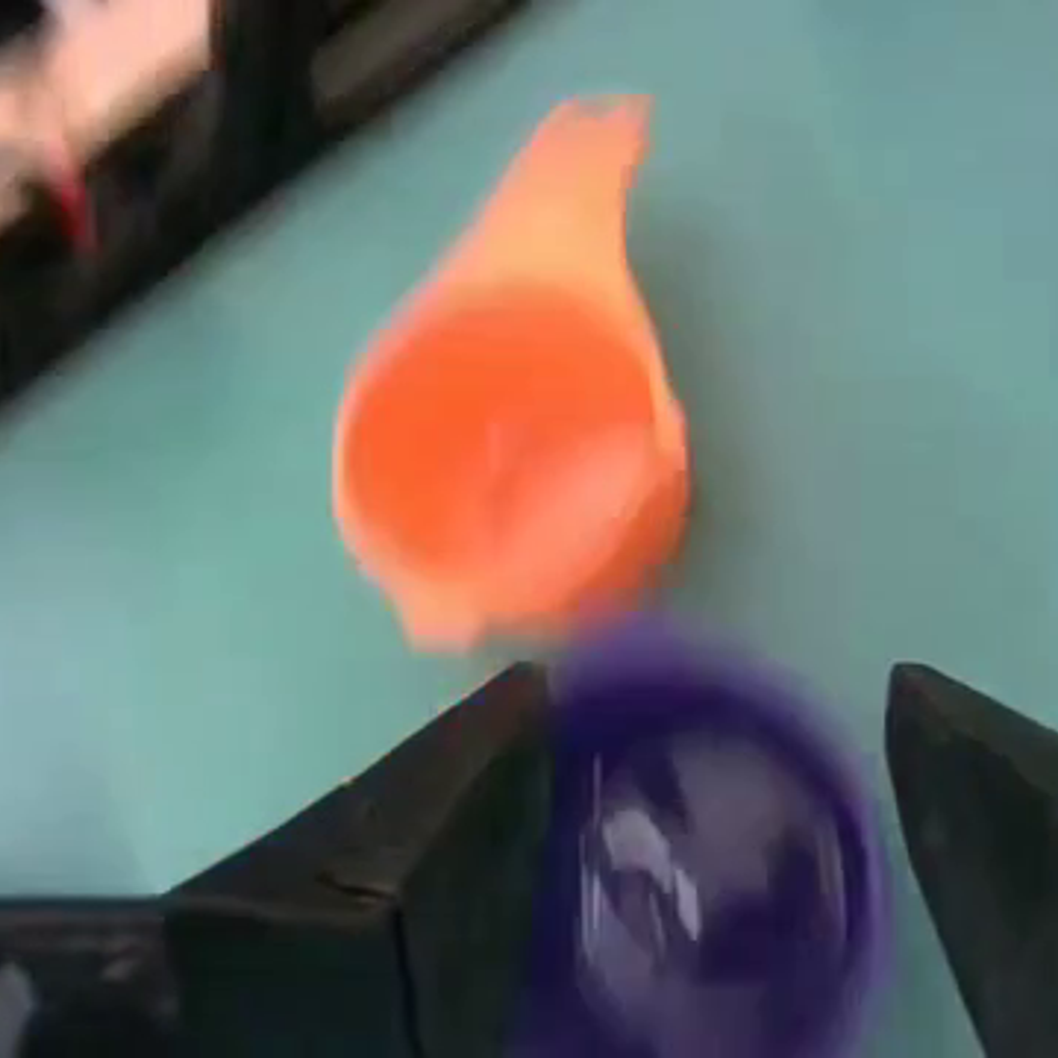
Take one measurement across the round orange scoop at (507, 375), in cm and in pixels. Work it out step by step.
True size ≈ 7.3 cm
Edge pixels: (349, 393), (659, 359)
Size in pixels = √((659 - 349)² + (393 - 359)²) = 312 px
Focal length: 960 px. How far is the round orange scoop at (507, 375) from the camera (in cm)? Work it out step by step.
Distance = focal length · true size / size in pixels = 960 · 7.3 / 312 = 22.5 cm
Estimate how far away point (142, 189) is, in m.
0.309
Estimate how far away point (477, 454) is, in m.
0.235
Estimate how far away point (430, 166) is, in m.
0.299
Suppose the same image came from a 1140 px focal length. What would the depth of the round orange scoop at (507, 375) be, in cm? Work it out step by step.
Distance = focal length · true size / size in pixels = 1140 · 7.3 / 312 = 26.7 cm
